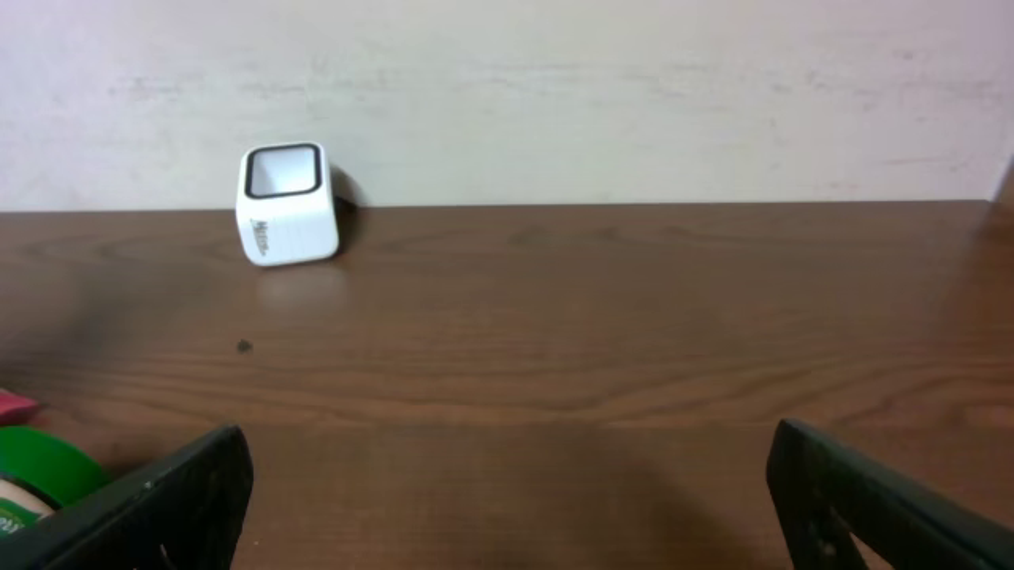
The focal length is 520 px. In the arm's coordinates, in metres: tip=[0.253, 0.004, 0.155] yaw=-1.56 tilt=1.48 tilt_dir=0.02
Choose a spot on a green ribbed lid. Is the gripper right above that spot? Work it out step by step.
Green ribbed lid: pixel (43, 461)
Going straight down, the gripper lands: below the image
Offset right in the image ≈ -0.214 m
Offset up in the image ≈ 0.093 m
Image right, in the arm's axes = (cos(yaw), sin(yaw)) = (cos(-1.56), sin(-1.56)) = (0.011, -1.000)
Image up, in the arm's axes = (-sin(yaw), cos(yaw)) = (1.000, 0.011)
Move = offset right × image right + offset up × image up = -0.214 × (0.011, -1.000) + 0.093 × (1.000, 0.011) = (0.091, 0.215) m
Goal = tip + move = (0.253, 0.004) + (0.091, 0.215) = (0.344, 0.219) m
Distance to move = √(0.091² + 0.215²) = 0.233 m
Lined up (within 0.02 m)? 0.233 ≥ 0.02, so no
